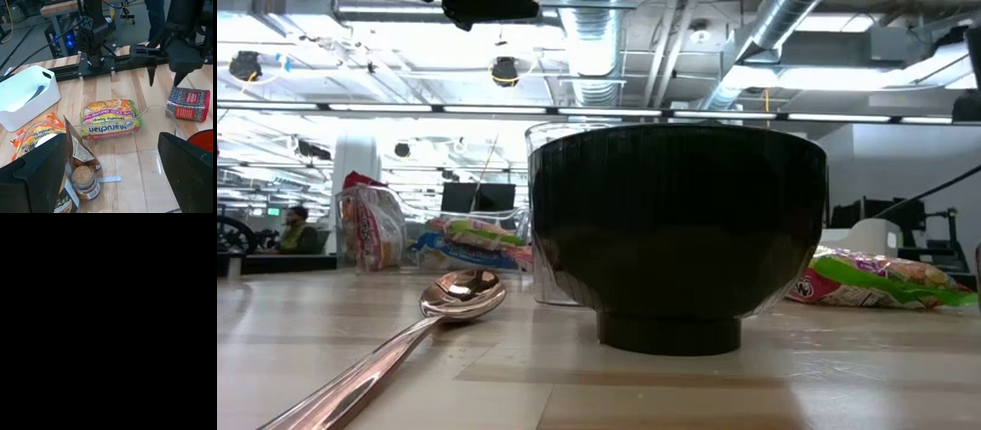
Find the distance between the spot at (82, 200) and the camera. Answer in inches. It's about 13.1 inches away.
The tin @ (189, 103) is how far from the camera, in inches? That's 16.5 inches.
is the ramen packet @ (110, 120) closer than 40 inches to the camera Yes
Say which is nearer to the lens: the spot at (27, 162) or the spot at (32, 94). The spot at (27, 162).
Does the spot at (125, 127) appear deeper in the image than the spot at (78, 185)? Yes
